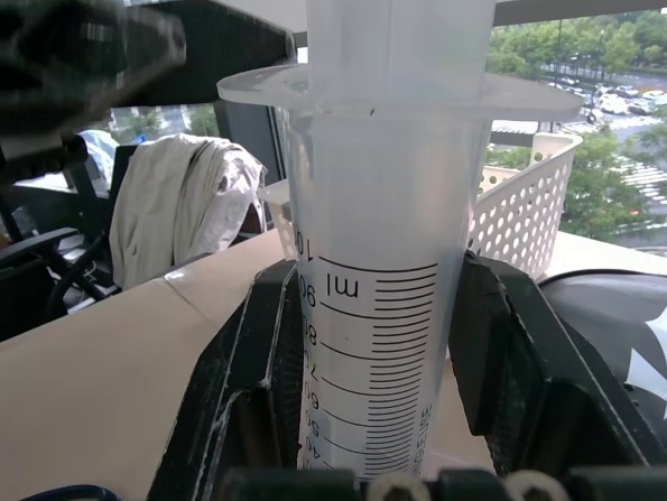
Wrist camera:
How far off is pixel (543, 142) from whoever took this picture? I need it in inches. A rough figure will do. 14 inches
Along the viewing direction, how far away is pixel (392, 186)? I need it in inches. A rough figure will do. 3 inches
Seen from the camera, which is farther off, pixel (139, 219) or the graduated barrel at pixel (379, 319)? pixel (139, 219)
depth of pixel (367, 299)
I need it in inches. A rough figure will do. 3 inches
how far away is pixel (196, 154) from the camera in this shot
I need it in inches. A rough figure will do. 34 inches
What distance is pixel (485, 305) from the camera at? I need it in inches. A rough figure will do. 3 inches
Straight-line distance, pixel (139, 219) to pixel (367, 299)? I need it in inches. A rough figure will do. 38 inches
